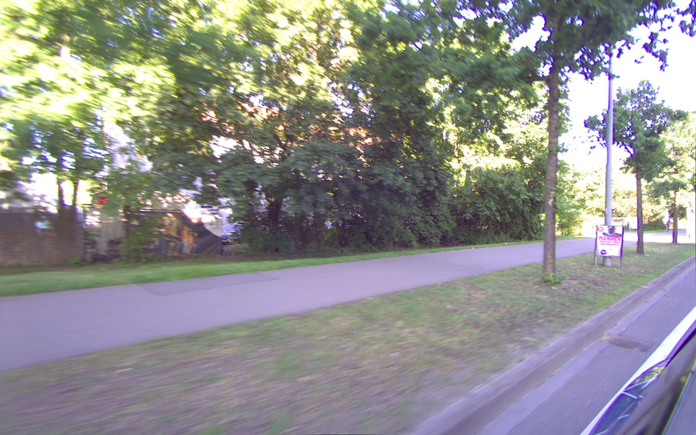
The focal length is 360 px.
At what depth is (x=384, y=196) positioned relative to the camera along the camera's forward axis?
11528 mm

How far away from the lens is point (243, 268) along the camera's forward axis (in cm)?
801

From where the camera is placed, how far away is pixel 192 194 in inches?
393

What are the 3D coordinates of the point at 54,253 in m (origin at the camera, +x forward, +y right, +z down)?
(11.71, -9.40, 1.27)

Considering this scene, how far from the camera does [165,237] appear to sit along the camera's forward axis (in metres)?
13.9

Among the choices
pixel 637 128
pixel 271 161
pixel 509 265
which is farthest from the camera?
pixel 637 128

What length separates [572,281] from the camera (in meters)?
7.30

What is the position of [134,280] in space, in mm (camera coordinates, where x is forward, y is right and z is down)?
(6493, -3770, 1169)

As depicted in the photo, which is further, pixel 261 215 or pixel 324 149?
pixel 261 215

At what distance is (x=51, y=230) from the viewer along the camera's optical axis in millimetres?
11619

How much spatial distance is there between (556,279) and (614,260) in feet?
19.9

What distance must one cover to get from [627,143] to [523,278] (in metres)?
10.0

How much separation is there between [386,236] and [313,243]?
347 centimetres

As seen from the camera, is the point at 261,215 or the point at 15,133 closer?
the point at 15,133

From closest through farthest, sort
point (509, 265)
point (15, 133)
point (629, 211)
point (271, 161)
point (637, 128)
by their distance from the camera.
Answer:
point (15, 133) → point (509, 265) → point (271, 161) → point (637, 128) → point (629, 211)

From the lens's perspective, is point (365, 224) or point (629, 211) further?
point (629, 211)

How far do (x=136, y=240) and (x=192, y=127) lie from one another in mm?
5547

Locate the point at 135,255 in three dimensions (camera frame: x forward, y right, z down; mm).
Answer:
(12904, -7439, 1449)

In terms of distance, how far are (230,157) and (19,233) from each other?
23.8ft

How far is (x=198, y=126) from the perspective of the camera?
31.1 ft

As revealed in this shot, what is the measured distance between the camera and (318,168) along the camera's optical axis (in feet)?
32.7

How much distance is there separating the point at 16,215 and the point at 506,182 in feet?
64.1

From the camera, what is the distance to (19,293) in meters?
5.45
